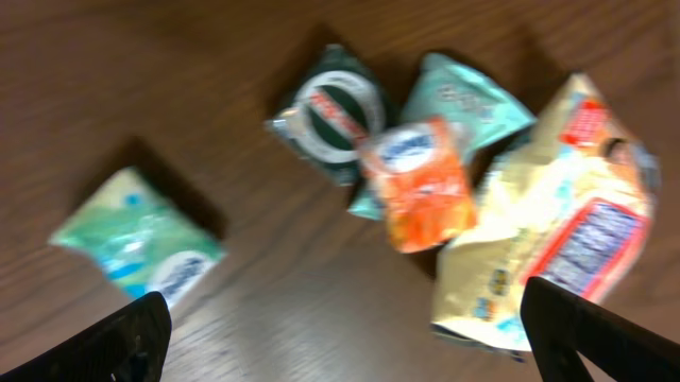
Would reaching the green-and-teal pack located at [338, 110] require the gripper fingertips to move farther than 22 cm in a straight line?
=> no
Does the green-and-teal pack located at [338, 110] need to move down or up in the image so that it reaches the packet located at [154, 254]?
=> down
Give the sideways direction in the photo in which the packet located at [154, 254] must be moved to align with the gripper.
=> right
Is a 20 cm forward movement of the gripper going to overshoot the orange pack located at [414, 171] with the fingertips?
=> yes
Moving the orange pack located at [414, 171] toward the packet located at [154, 254]: up or down, as seen in the picture?
=> down
